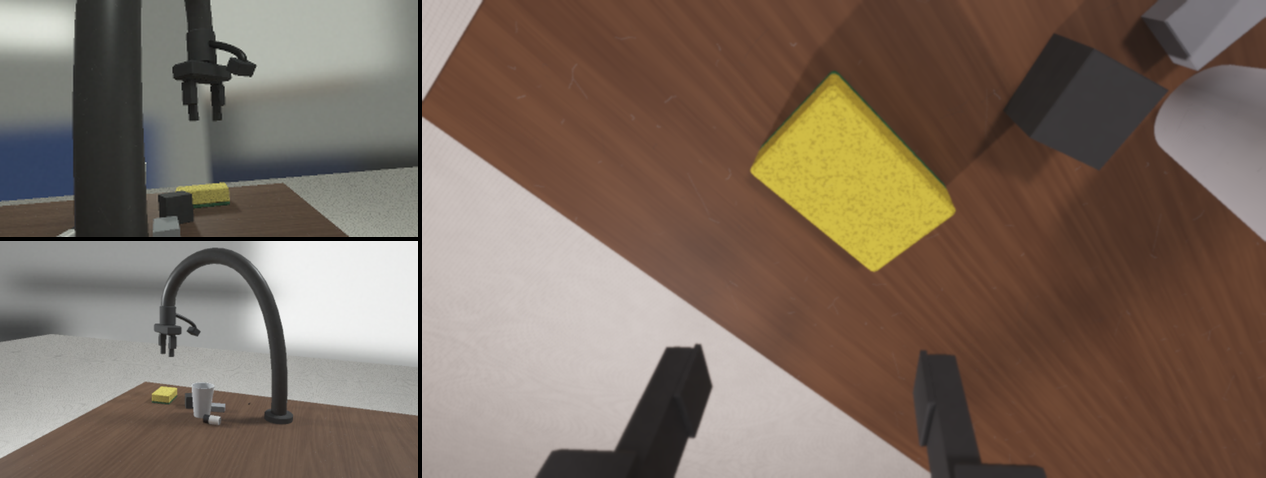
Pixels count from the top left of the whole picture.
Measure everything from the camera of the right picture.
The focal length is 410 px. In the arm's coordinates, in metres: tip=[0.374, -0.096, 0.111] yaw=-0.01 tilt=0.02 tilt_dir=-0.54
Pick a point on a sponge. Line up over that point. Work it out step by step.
Sponge: pixel (852, 176)
Where the gripper would land: (828, 169)
Gap right in the picture ≈ 0.013 m
Gap up in the picture ≈ -0.003 m
Picture right, in the arm's axes = (cos(yaw), sin(yaw)) = (cos(-0.01), sin(-0.01)) = (1.000, -0.010)
Picture up, in the arm's axes = (-sin(yaw), cos(yaw)) = (0.010, 1.000)
Move = gap right · picture right + gap up · picture up = 0.013 · (1.000, -0.010) + (-0.003) · (0.010, 1.000) = (0.013, -0.003) m
New position = tip + move = (0.374, -0.096) + (0.013, -0.003) = (0.387, -0.099) m
Distance to move = √(0.013² + (-0.003)²) = 0.013 m
Lined up before moving (within 0.02 m)? 0.013 < 0.02, so yes
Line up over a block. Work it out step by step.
Block: pixel (1081, 101)
Where the gripper would land: (828, 169)
Gap right in the picture ≈ 0.115 m
Gap up in the picture ≈ 0.040 m
Picture right, in the arm's axes = (cos(yaw), sin(yaw)) = (cos(-0.01), sin(-0.01)) = (1.000, -0.010)
Picture up, in the arm's axes = (-sin(yaw), cos(yaw)) = (0.010, 1.000)
Move = gap right · picture right + gap up · picture up = 0.115 · (1.000, -0.010) + 0.040 · (0.010, 1.000) = (0.115, 0.039) m
New position = tip + move = (0.374, -0.096) + (0.115, 0.039) = (0.489, -0.057) m
Distance to move = √(0.115² + 0.039²) = 0.121 m
Lined up before moving (within 0.02 m)? 0.121 ≥ 0.02, so no
